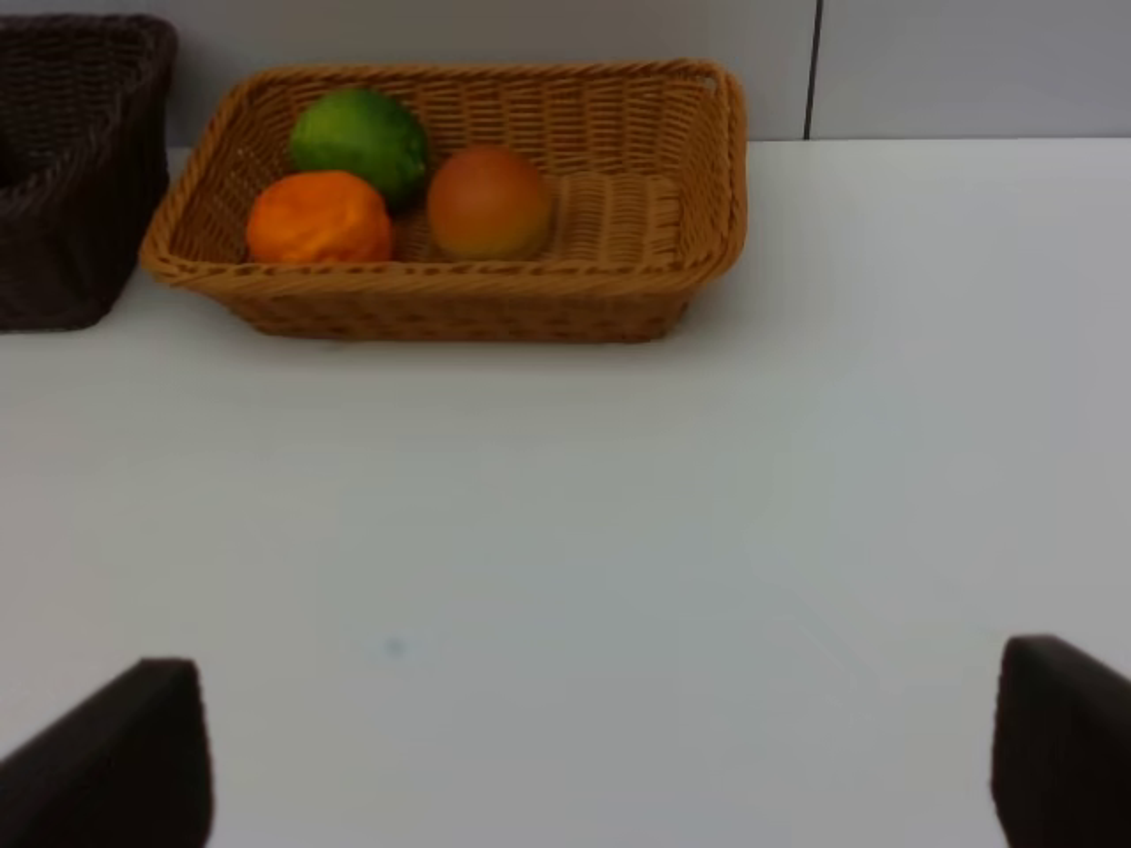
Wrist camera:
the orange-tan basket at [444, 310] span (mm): 293
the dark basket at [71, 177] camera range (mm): 523
